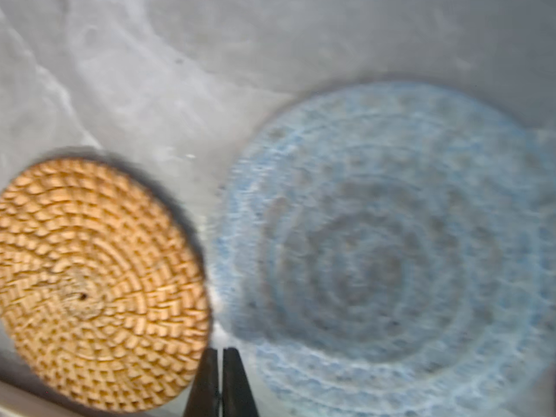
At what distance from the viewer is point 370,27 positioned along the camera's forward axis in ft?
0.28

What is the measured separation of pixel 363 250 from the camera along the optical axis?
0.10 m

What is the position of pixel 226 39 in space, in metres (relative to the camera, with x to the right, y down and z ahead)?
(-0.016, -0.049, 0.087)

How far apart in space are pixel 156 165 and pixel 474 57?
0.320ft

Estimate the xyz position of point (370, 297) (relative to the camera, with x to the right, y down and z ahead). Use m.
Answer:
(0.027, 0.026, 0.098)

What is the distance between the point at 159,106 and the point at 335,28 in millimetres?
59

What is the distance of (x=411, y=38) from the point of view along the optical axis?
0.09 m

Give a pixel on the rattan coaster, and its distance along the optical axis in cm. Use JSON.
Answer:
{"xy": [94, 282], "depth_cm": 10.8}

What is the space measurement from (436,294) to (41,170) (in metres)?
0.14

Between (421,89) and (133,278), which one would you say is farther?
(133,278)

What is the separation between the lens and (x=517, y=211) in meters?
0.09

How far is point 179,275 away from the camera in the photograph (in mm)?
103

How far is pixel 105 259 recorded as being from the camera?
0.343ft

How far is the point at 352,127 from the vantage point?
86 millimetres

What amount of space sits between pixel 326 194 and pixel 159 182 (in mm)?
58

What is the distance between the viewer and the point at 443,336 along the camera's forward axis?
0.10 meters

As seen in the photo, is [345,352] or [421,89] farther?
[345,352]
